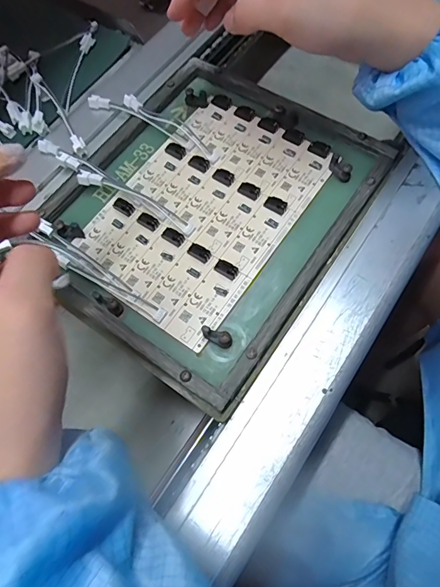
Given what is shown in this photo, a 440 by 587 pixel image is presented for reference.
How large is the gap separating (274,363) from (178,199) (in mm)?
148

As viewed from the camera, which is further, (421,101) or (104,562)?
(421,101)

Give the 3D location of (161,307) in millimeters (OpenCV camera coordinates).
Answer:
(-41, 9, 285)

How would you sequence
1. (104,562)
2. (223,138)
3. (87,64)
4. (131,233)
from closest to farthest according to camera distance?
(104,562) < (131,233) < (223,138) < (87,64)

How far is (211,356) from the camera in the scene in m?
0.270

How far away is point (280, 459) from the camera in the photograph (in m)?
0.233

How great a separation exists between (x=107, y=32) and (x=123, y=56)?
0.031 meters

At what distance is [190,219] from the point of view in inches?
12.27

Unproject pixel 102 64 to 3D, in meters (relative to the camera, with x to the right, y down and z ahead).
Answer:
(-0.111, -0.216, 0.385)

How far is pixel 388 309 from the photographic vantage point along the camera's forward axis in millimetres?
267

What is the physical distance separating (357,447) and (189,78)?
39.5 centimetres

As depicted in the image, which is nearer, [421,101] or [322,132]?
[421,101]

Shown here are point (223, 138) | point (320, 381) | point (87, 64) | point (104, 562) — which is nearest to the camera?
point (104, 562)

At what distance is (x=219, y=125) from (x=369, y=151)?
126mm

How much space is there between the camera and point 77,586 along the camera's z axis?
143mm

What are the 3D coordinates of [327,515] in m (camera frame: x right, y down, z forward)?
(0.103, 0.213, 0.392)

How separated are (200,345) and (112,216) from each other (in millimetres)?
124

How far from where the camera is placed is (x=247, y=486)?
228 mm

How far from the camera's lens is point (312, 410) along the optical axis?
244 millimetres

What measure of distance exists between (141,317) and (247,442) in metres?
0.109

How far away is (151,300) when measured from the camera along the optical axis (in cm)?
28.7

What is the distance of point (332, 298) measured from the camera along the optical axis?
27.5cm
